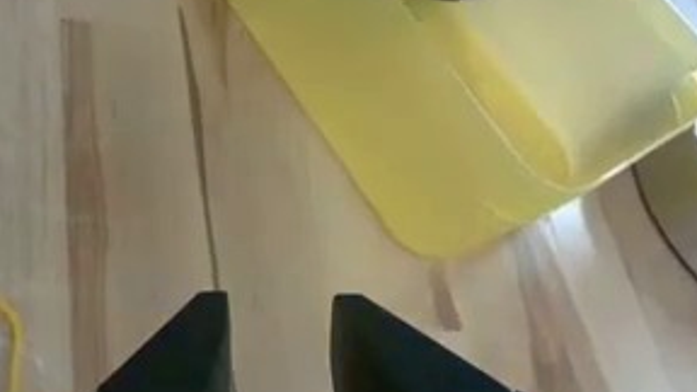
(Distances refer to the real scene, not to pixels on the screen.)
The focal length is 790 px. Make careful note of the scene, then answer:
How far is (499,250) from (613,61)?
9.1 centimetres

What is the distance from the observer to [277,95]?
0.284 meters

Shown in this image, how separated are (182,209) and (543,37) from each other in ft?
0.587

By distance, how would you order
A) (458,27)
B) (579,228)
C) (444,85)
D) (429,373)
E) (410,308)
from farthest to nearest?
(458,27)
(579,228)
(410,308)
(444,85)
(429,373)

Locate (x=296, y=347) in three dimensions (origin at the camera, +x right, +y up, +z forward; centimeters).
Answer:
(-1.6, -4.5, 23.7)

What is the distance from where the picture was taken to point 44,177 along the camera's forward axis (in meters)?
0.223

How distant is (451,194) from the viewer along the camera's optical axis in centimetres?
24.7

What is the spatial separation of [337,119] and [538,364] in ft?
0.355

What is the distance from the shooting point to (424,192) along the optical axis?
25.5 cm

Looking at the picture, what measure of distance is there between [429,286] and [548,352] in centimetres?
4.9

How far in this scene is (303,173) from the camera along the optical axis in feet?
0.894

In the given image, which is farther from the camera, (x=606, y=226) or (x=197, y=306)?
(x=606, y=226)

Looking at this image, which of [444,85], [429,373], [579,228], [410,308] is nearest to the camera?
[429,373]

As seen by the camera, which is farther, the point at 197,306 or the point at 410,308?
the point at 410,308

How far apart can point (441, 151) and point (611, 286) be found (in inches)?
4.58

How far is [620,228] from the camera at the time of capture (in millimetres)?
341

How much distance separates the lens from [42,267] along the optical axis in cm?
20.9

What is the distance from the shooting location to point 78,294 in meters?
0.211

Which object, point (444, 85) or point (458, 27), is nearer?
point (444, 85)

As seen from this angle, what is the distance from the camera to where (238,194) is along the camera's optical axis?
25.5cm

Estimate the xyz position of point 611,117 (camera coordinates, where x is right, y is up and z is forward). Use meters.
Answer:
(0.102, 0.031, 0.331)

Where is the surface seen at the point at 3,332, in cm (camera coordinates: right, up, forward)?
(-9.0, -3.6, 19.5)

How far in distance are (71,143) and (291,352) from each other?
0.303 ft
